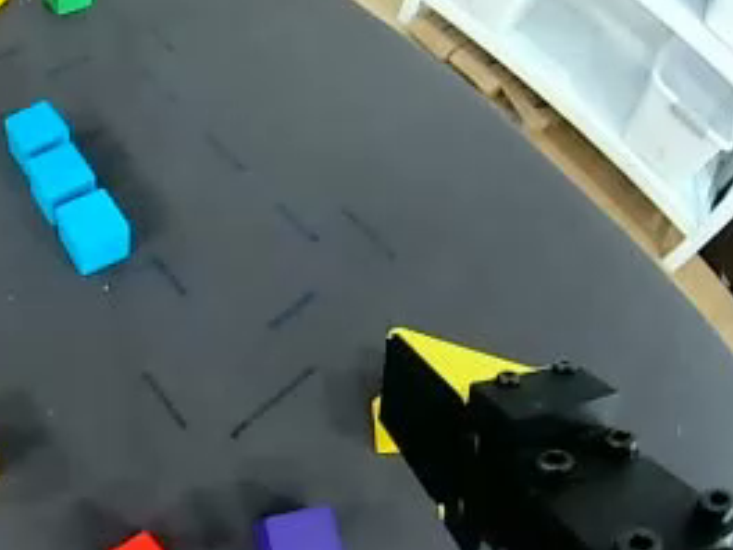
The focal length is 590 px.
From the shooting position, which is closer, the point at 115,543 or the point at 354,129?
the point at 115,543

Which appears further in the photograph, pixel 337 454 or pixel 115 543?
pixel 337 454

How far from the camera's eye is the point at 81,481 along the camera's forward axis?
24.6cm

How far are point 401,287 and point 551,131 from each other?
145.6 cm

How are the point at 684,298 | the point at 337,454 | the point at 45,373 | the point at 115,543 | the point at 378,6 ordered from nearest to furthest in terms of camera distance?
1. the point at 115,543
2. the point at 45,373
3. the point at 337,454
4. the point at 684,298
5. the point at 378,6

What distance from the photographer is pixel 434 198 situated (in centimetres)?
40.1

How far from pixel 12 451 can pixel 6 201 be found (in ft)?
0.49

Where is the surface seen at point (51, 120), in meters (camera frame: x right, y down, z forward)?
(-0.180, -0.086, 0.295)

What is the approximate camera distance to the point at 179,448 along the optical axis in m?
0.27

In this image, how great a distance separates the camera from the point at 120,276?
11.81 inches

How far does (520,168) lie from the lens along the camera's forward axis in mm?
444

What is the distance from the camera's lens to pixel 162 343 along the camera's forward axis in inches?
11.50

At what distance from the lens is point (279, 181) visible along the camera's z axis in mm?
365

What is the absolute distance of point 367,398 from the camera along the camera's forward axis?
1.044ft

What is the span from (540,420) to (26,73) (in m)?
0.40

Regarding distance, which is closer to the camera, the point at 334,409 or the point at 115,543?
the point at 115,543

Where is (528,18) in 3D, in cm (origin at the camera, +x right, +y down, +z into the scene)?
(52.8, -72.4, 161.3)

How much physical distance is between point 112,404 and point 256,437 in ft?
0.24

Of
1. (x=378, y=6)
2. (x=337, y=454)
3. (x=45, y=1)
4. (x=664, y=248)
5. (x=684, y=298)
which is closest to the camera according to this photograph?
(x=337, y=454)

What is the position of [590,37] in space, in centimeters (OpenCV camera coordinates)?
(74.8, -68.1, 166.5)

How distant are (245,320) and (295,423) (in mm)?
63

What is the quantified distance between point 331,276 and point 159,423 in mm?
130

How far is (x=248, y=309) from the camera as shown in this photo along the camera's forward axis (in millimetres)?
318
